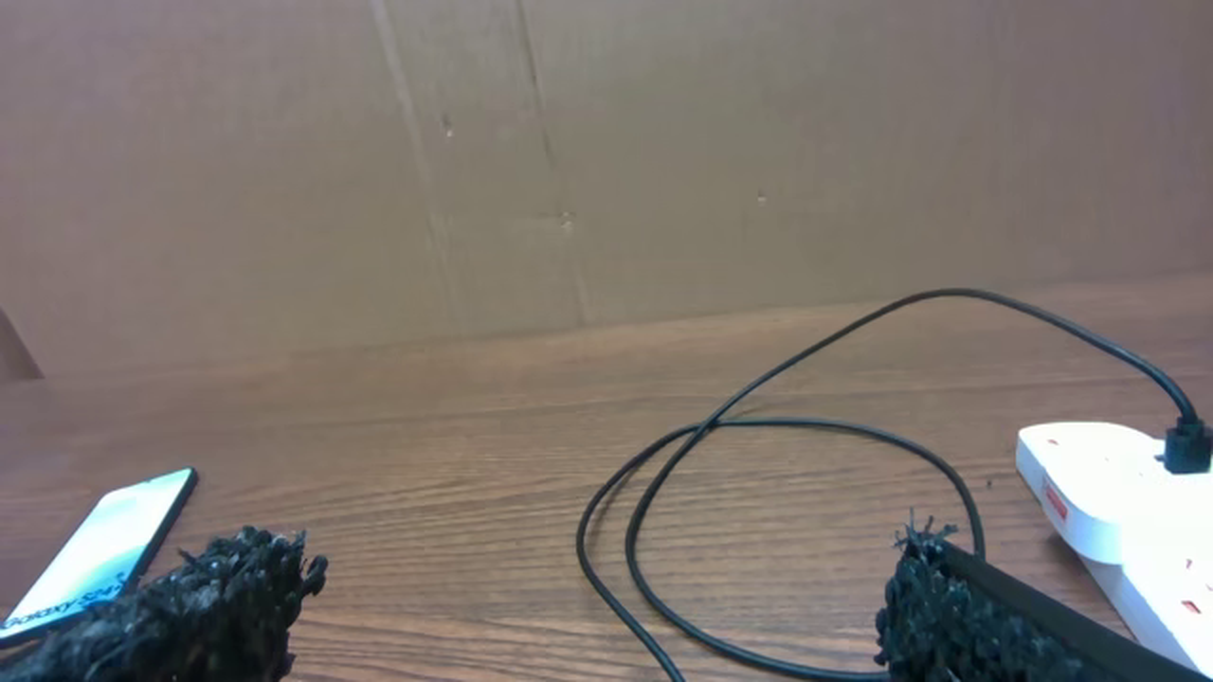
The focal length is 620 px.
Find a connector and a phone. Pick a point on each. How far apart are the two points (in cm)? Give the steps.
Connector: pixel (1189, 438), depth ≈ 24.9 cm
Phone: pixel (103, 559), depth ≈ 43.1 cm
Gap across the image ≈ 60.4 cm
Depth gap = 43.1 - 24.9 = 18.2 cm
Total distance = sqrt(gap across the image^2 + depth gap^2) = sqrt(60.4^2 + 18.2^2) = 63.1 cm
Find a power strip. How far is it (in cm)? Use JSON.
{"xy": [1126, 510], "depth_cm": 25.6}
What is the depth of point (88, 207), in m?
0.729
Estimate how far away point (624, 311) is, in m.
0.652
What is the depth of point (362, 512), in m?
0.443
